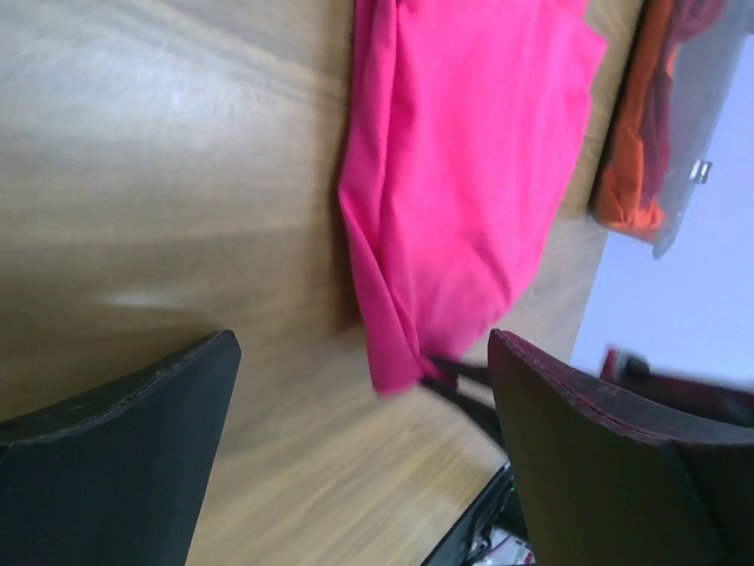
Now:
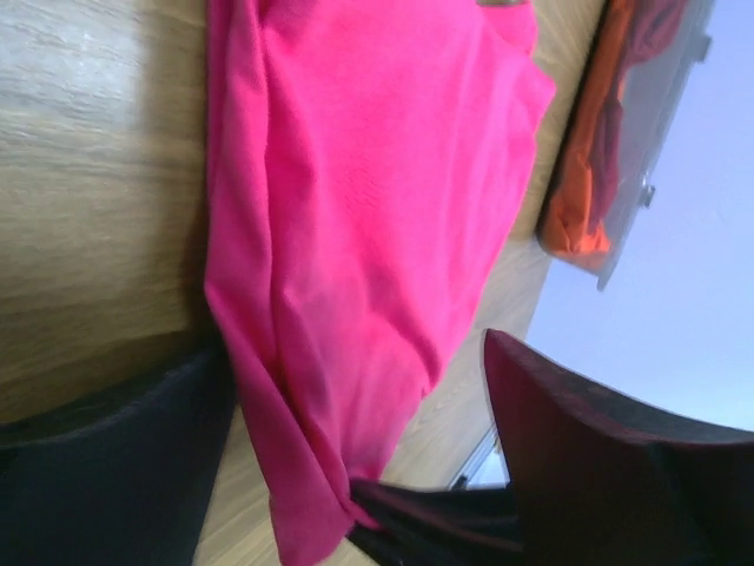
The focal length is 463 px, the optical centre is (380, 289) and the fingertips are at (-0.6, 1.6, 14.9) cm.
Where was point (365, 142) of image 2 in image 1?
[455, 91]
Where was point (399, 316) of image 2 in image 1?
[476, 241]
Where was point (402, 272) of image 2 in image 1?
[480, 201]
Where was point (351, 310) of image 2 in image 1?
[441, 226]
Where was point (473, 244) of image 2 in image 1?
[538, 185]
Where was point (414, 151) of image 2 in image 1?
[486, 100]
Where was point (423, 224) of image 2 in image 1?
[494, 164]
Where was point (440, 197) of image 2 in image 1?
[506, 142]
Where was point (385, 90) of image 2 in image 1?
[470, 50]
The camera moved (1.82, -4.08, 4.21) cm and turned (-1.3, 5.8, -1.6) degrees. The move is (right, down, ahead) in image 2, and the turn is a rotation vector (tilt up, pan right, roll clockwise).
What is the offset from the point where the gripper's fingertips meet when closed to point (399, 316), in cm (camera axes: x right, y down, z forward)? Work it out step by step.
Same point in image 1: (476, 241)
Lens distortion: small
Corrected for the turn = (476, 241) rotated by (1.3, -5.8, 1.6) degrees = (430, 233)
Shift in y = 233 - 316 = -83 px
Pixels from centre = 233 - 289 = -56 px
Depth = (focal length * move down - pixels from centre * move ahead) / shift = (463 * (-4.08) - (-56) * 4.21) / (-83) = (-1889.04 - (-235.76)) / (-83) = -1653.28 / (-83) = 19.9 cm
Right of the camera = (x - centre x) * depth / focal length = (399 - 380) * 19.9 / 463 = 0.8 cm
Down from the camera = (y - centre y) * depth / focal length = (316 - 289) * 19.9 / 463 = 1.2 cm
From the fingertips = (right, down, depth) - fingertips = (0.8, 1.2, 19.9) - (-0.6, 1.6, 14.9) = (1.4, -0.4, 5.0) cm
Between the fingers? no
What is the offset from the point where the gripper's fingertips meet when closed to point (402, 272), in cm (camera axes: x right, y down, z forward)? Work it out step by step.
Same point in image 1: (480, 201)
Lens distortion: small
Corrected for the turn = (480, 201) rotated by (1.3, -5.8, 1.6) degrees = (435, 194)
Shift in y = 194 - 272 = -78 px
Pixels from centre = 194 - 289 = -95 px
Depth = (focal length * move down - pixels from centre * move ahead) / shift = (463 * (-4.08) - (-95) * 4.21) / (-78) = (-1889.04 - (-399.95)) / (-78) = -1489.09 / (-78) = 19.1 cm
Right of the camera = (x - centre x) * depth / focal length = (402 - 380) * 19.1 / 463 = 0.9 cm
Down from the camera = (y - centre y) * depth / focal length = (272 - 289) * 19.1 / 463 = -0.7 cm
From the fingertips = (right, down, depth) - fingertips = (0.9, -0.7, 19.1) - (-0.6, 1.6, 14.9) = (1.5, -2.3, 4.2) cm
Between the fingers? no
